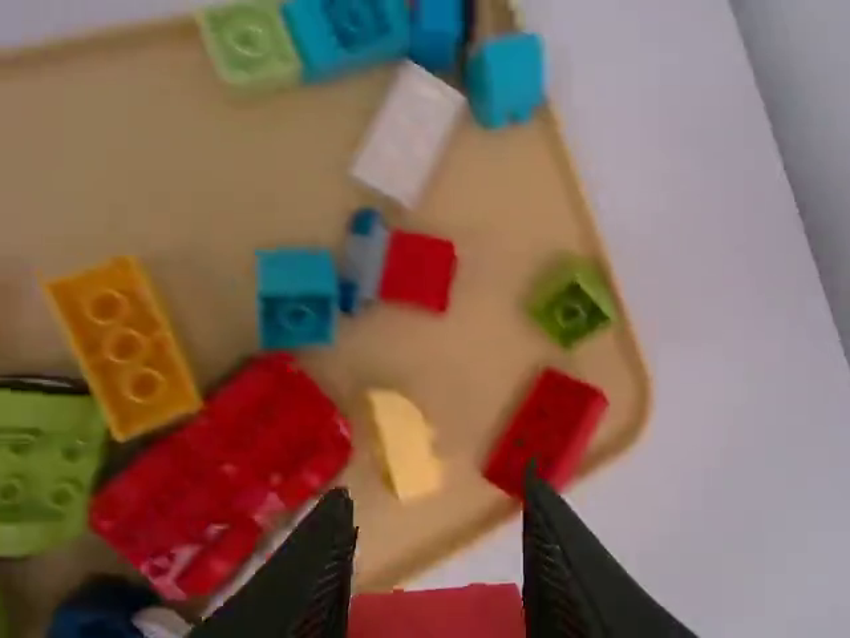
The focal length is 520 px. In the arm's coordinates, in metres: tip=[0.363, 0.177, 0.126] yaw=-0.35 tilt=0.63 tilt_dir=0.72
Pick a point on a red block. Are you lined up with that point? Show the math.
Red block: pixel (436, 614)
Going straight down, the gripper lands at: (338, 434)
Offset right in the image ≈ -0.003 m
Offset up in the image ≈ -0.015 m
Image right, in the arm's axes = (cos(yaw), sin(yaw)) = (cos(-0.35), sin(-0.35)) = (0.939, -0.343)
Image up, in the arm's axes = (-sin(yaw), cos(yaw)) = (0.343, 0.939)
Move = offset right × image right + offset up × image up = -0.003 × (0.939, -0.343) + (-0.015) × (0.343, 0.939) = (-0.008, -0.013) m
Target = tip + move = (0.363, 0.177) + (-0.008, -0.013) = (0.355, 0.164) m
Distance to move = √((-0.008)² + (-0.013)²) = 0.015 m
Lined up (within 0.02 m)? 0.015 < 0.02, so yes
